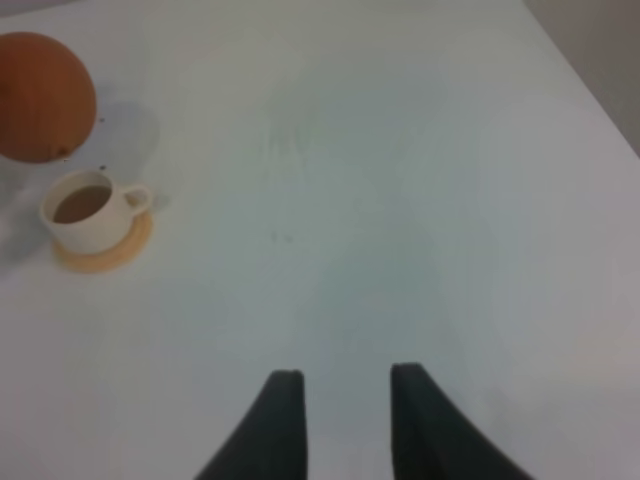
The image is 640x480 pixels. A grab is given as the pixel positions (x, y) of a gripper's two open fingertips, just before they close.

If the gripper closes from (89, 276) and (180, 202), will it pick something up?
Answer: No

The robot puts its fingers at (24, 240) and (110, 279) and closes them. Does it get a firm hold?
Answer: No

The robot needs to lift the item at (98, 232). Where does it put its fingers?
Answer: [[62, 261], [153, 187]]

